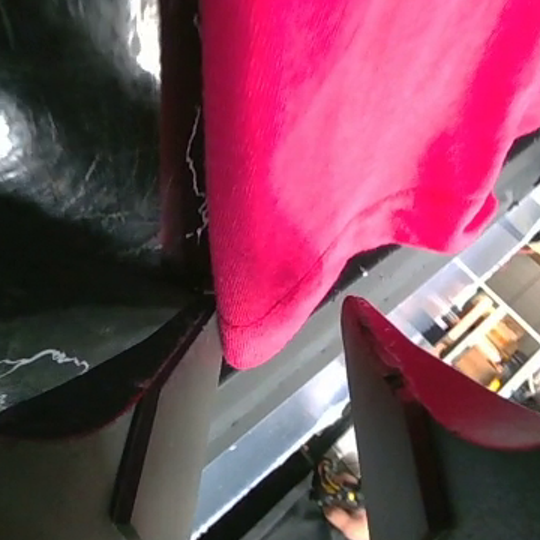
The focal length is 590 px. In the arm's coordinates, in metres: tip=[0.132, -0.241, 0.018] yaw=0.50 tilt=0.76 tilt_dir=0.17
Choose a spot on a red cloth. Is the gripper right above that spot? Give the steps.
Red cloth: at (402, 14)
Where the gripper would land: (275, 304)
Offset right in the image ≈ 0.035 m
Offset up in the image ≈ 0.069 m
Image right, in the arm's axes = (cos(yaw), sin(yaw)) = (cos(0.50), sin(0.50)) = (0.878, 0.479)
Image up, in the arm's axes = (-sin(yaw), cos(yaw)) = (-0.479, 0.878)
Move = offset right × image right + offset up × image up = 0.035 × (0.878, 0.479) + 0.069 × (-0.479, 0.878) = (-0.002, 0.077) m
Goal = tip + move = (0.132, -0.241) + (-0.002, 0.077) = (0.130, -0.164) m
Distance to move = √((-0.002)² + 0.077²) = 0.077 m
Lined up (within 0.02 m)? 0.077 ≥ 0.02, so no
